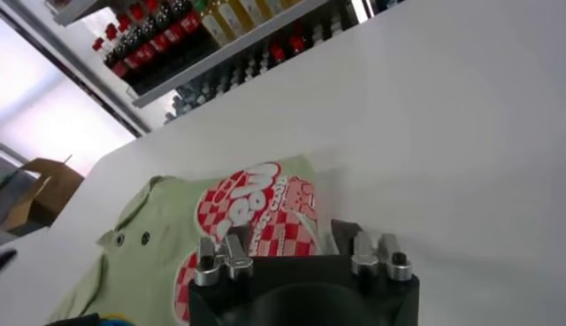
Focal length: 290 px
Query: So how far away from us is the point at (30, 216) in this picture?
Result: about 203.2 cm
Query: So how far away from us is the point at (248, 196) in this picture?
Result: about 27.7 cm
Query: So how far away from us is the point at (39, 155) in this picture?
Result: about 238.5 cm
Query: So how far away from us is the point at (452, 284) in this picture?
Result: about 17.8 cm
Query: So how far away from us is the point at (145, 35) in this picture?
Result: about 101.4 cm
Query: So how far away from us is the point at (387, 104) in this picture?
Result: about 31.0 cm
